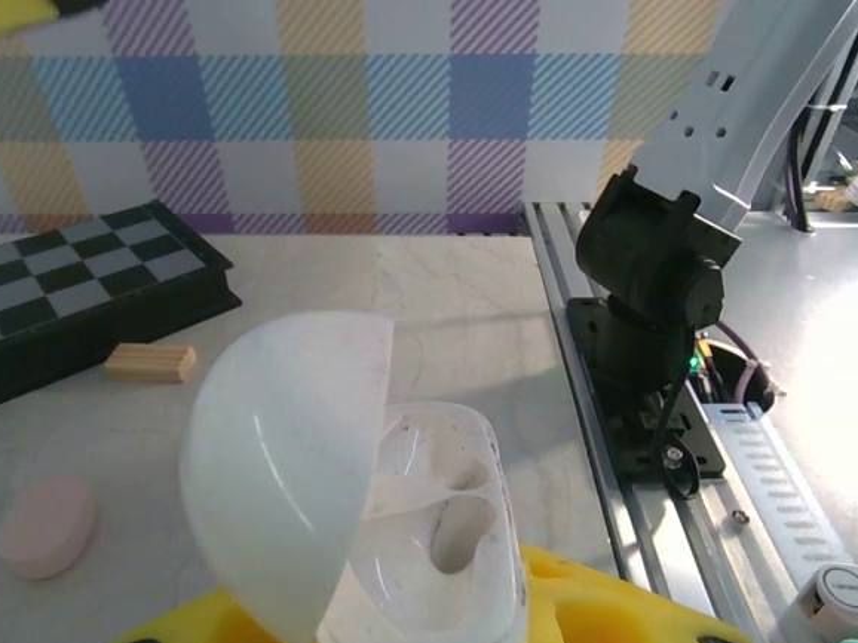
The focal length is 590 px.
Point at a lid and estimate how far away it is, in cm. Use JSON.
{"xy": [287, 419], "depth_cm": 5.8}
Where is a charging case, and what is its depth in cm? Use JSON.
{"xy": [349, 516], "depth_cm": 5.4}
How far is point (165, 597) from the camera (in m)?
0.313
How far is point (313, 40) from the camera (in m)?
0.590
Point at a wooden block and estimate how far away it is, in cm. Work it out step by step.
Position in the image: (135, 363)
Edges: (106, 361), (193, 365)
Size in pixels = √((193 − 106)² + (365 − 361)²) = 87 px
Actual size ≈ 6.5 cm
Distance = focal length × actual size / size in pixels = 590 × 6.5 / 87 = 44.1 cm
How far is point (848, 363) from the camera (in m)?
0.467
